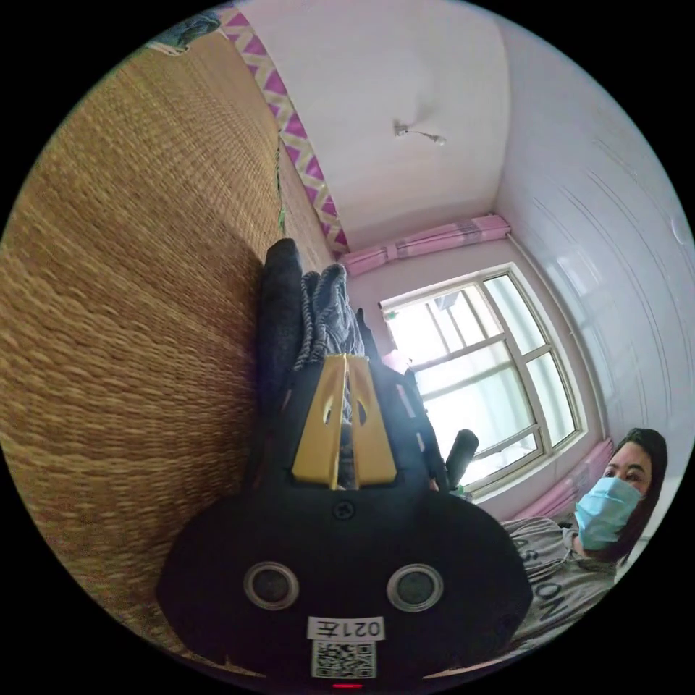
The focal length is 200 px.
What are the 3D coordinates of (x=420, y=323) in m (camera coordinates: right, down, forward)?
(1.168, -0.501, 3.228)

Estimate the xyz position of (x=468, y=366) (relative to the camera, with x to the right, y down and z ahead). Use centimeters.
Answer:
(186.9, 19.6, 287.3)

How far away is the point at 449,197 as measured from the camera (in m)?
2.692

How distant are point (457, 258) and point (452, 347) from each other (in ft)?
5.338

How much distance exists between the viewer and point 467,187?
2.488 metres

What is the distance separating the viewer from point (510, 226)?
2755 millimetres

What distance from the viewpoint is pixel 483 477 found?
2.440 meters

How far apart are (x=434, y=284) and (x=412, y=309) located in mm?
581

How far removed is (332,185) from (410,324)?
2.471 m

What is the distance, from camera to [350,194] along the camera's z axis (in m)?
2.504

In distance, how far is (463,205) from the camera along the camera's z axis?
2872mm

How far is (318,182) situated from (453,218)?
2.627 metres

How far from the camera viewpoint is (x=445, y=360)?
2.945 metres

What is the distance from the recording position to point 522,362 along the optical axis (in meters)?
2.590

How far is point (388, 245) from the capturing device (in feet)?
10.403

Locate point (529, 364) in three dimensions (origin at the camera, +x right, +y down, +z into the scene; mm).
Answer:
(2999, 172, 2598)

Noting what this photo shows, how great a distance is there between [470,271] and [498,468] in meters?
3.329

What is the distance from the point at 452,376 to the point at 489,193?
11.838 ft
